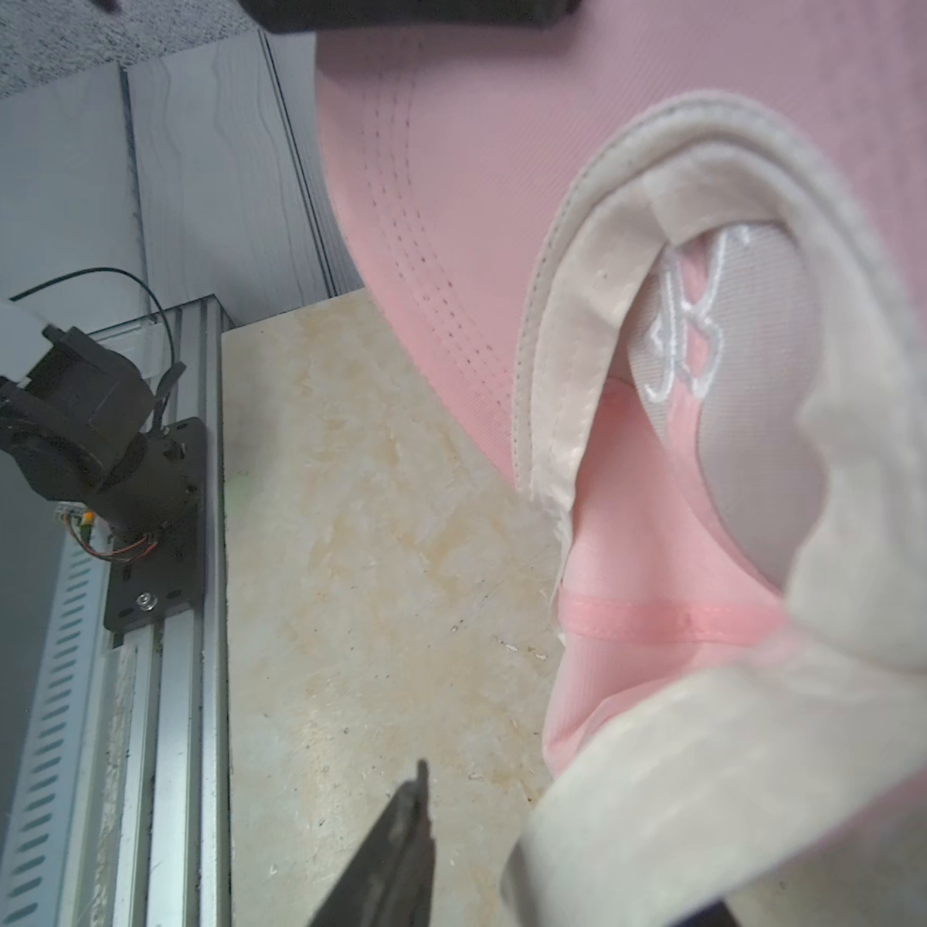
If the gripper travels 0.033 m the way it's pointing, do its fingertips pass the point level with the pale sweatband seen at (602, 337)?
nope
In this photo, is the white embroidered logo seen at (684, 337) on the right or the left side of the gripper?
right
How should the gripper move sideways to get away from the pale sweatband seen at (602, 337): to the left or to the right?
left
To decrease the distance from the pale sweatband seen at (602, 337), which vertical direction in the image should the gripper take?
up
